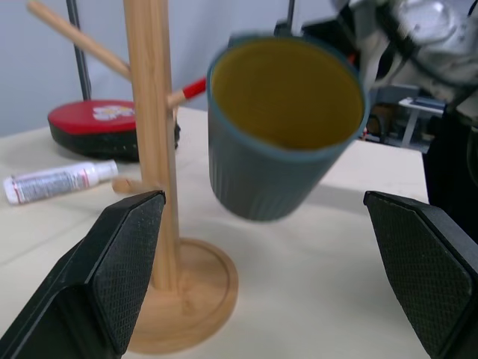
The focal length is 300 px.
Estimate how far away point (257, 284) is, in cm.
28.5
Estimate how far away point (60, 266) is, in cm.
6.0
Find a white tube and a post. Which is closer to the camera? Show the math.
White tube: at (56, 182), depth ≈ 39.3 cm
Post: at (149, 128), depth ≈ 19.3 cm
Comparison: 19.3 < 39.3
Answer: post
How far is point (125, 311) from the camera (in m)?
0.070
